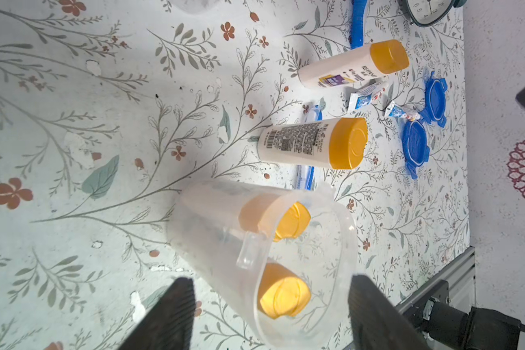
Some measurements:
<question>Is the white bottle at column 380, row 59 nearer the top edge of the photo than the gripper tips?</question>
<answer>yes</answer>
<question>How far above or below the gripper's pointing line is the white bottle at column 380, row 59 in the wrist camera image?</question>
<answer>up 32 mm</answer>
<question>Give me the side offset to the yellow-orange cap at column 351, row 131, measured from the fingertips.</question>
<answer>right 55 mm</answer>
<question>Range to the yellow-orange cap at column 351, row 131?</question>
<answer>about 210 mm</answer>
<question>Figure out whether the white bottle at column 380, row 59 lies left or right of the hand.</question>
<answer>right</answer>
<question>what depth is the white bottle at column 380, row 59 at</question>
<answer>about 257 mm</answer>
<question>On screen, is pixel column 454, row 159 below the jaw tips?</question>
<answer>no</answer>
